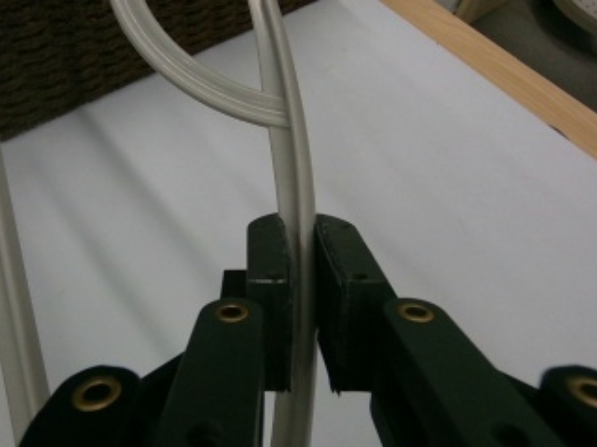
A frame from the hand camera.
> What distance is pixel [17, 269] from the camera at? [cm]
~8.8 cm
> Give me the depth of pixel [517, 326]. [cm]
~29.4 cm
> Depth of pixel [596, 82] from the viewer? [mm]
~1506 mm
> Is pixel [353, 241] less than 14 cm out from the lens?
yes
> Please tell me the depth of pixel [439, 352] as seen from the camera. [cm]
~6.3 cm
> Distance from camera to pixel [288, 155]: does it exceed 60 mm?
yes
